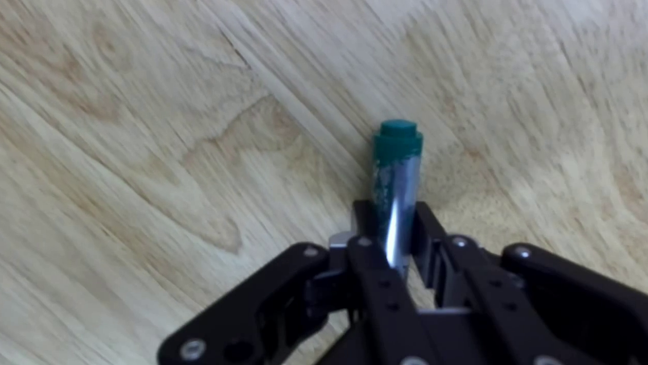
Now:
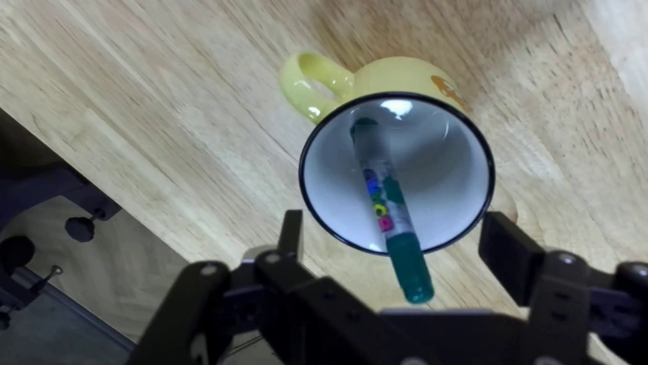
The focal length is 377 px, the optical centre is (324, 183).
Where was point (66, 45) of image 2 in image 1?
out of view
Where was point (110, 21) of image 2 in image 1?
out of view
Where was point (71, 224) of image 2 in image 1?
out of view
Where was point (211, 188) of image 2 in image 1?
out of view
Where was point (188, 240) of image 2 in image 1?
out of view
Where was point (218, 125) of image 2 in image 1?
out of view
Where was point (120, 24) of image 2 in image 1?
out of view
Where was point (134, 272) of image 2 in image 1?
out of view
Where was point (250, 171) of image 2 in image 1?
out of view
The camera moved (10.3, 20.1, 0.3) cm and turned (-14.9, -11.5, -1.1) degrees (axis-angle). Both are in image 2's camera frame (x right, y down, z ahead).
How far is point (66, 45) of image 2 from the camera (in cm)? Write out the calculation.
Match in image 1: out of view, so can't triangulate
Estimated depth ≈ 27.8 cm
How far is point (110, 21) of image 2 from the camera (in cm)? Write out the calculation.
Match in image 1: out of view, so can't triangulate
Estimated depth ≈ 26.1 cm
